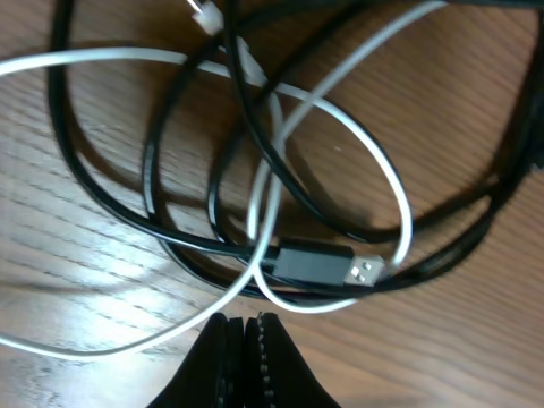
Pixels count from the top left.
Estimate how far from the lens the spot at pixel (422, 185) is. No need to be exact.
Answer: 15 cm
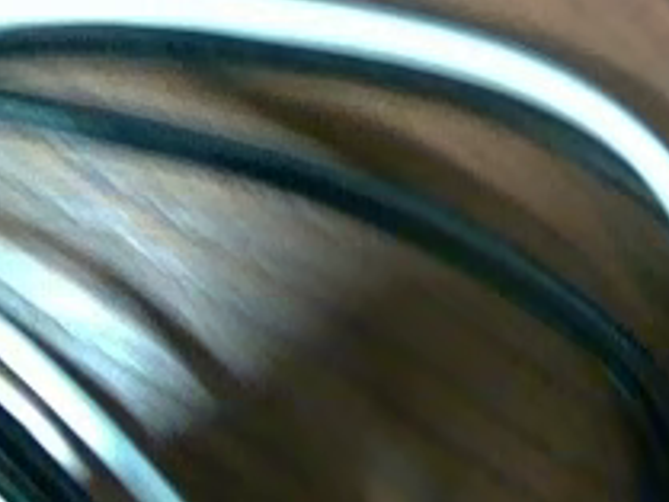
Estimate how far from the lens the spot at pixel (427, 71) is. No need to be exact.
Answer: 10 cm
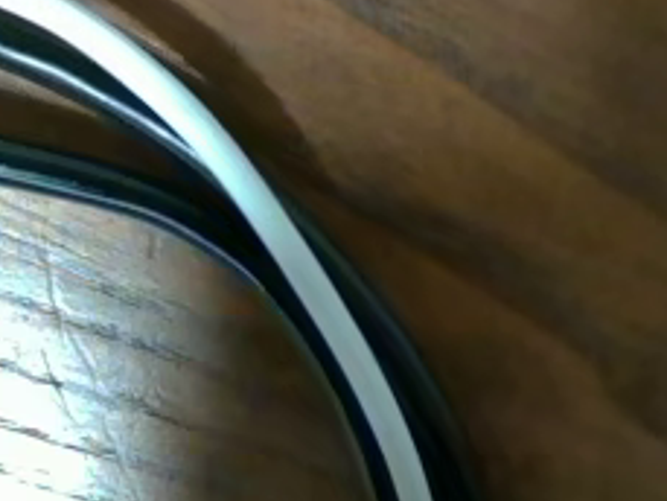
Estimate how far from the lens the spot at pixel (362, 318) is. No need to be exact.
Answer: 9 cm
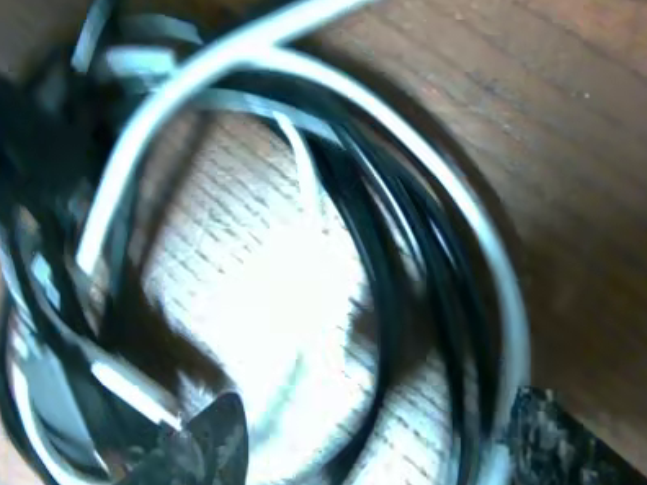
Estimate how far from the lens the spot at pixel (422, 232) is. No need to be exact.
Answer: 10 cm
